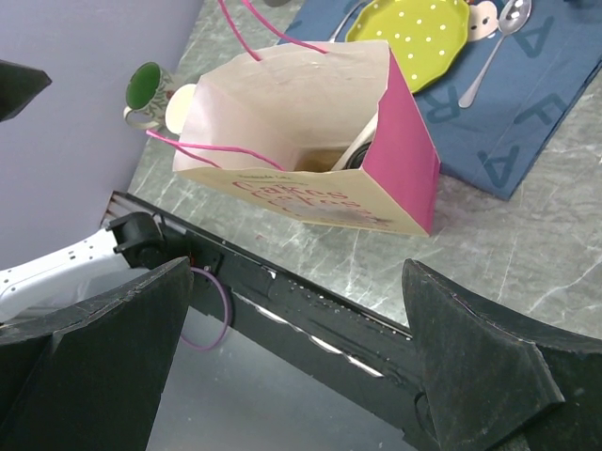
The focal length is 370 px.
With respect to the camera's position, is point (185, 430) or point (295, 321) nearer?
point (295, 321)

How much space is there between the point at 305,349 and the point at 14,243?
63.2cm

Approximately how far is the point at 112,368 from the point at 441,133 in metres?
0.526

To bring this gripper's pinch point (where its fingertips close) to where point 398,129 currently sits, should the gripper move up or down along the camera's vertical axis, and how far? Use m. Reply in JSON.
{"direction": "up", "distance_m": 0.103}

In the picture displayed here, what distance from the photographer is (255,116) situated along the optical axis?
1.550ft

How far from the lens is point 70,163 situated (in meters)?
0.779

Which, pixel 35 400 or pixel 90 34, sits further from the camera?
pixel 90 34

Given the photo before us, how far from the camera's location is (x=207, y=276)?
679 mm

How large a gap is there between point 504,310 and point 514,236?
0.425 metres

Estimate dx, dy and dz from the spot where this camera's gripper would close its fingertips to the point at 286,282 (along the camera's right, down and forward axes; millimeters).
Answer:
(-30, 78, 457)

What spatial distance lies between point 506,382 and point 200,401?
2.210 feet

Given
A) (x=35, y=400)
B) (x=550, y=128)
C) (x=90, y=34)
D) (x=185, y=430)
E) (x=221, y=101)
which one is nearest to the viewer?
(x=35, y=400)

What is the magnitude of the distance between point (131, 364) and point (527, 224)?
0.484 m

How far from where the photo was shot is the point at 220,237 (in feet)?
2.290

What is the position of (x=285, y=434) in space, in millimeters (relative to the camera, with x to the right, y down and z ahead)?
(-34, 318, 553)

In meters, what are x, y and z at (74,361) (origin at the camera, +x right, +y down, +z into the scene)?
(-0.049, 0.029, 0.077)

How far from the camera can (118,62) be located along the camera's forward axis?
79.6cm

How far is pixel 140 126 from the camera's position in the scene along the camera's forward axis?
0.801 metres

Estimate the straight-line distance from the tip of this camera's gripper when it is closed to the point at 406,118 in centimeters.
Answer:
24.9

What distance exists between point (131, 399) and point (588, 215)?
50.5cm

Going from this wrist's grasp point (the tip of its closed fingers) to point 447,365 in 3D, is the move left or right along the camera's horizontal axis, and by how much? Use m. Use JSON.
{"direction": "right", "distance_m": 0.044}

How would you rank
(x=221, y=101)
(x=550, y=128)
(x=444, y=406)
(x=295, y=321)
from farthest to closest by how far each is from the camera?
(x=295, y=321) → (x=550, y=128) → (x=221, y=101) → (x=444, y=406)

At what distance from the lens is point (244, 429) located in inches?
23.16

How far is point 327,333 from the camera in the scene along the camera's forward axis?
0.554 m

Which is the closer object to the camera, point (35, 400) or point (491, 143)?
point (35, 400)

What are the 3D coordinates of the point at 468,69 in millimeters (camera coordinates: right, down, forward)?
(232, -222, 528)

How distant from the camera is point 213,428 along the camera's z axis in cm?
61.7
